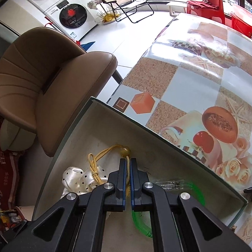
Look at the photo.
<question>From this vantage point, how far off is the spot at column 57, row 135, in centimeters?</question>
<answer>37.8 centimeters</answer>
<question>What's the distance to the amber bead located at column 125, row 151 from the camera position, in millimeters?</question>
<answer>128 millimeters</answer>
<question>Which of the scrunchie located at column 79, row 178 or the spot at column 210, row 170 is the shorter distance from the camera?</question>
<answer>the spot at column 210, row 170</answer>
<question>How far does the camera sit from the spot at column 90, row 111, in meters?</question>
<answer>0.147 meters</answer>
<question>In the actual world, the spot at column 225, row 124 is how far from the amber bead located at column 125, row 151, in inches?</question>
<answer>4.9 inches</answer>
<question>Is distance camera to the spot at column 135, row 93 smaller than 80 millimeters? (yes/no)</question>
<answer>no</answer>
